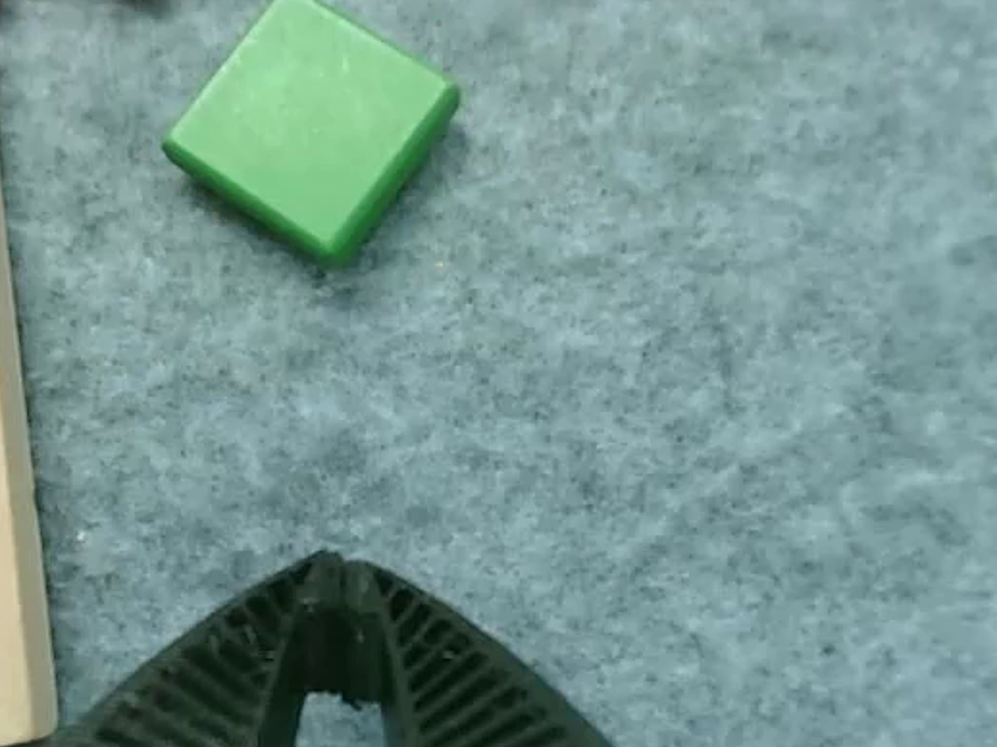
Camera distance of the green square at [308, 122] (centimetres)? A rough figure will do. The depth is 14 cm.
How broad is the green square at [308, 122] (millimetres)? Approximately 36 mm.
